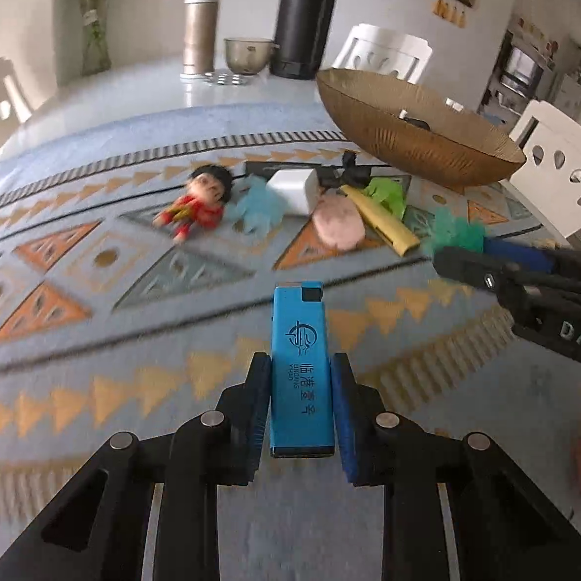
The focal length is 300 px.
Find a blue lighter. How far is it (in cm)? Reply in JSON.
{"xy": [300, 365], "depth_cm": 11.3}
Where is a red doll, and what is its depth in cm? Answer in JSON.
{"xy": [198, 206], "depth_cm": 18.7}
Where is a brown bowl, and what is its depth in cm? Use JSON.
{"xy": [420, 146], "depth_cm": 21.9}
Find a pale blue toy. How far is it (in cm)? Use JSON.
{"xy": [258, 206], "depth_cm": 19.1}
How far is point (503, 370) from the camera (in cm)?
15.7
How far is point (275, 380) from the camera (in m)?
0.109
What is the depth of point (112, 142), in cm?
26.7
